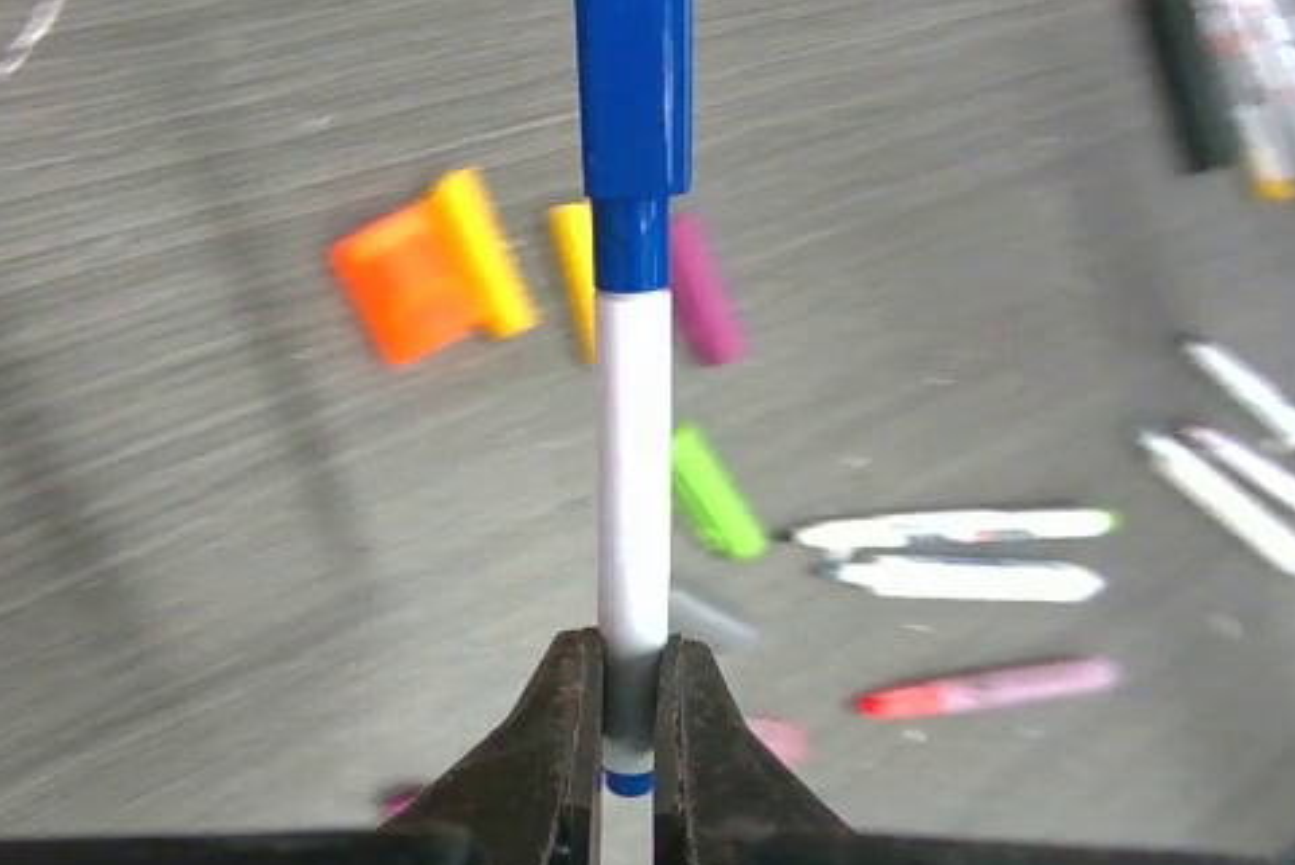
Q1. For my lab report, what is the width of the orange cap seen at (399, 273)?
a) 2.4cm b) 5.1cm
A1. a

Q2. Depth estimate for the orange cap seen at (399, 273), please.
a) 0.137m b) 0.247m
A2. b

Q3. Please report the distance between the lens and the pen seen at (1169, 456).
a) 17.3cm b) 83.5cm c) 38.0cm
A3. c

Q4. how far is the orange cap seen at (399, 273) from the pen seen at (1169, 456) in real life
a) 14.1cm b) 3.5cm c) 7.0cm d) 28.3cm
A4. d

